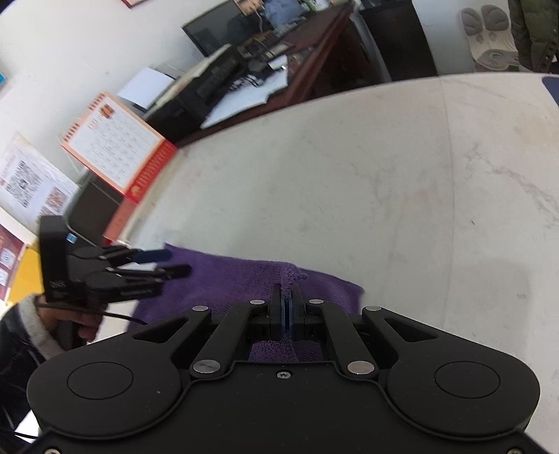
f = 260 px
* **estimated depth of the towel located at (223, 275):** 27.9 cm
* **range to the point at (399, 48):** 109.6 cm
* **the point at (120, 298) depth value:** 21.9 cm
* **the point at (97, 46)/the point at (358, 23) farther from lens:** the point at (358, 23)
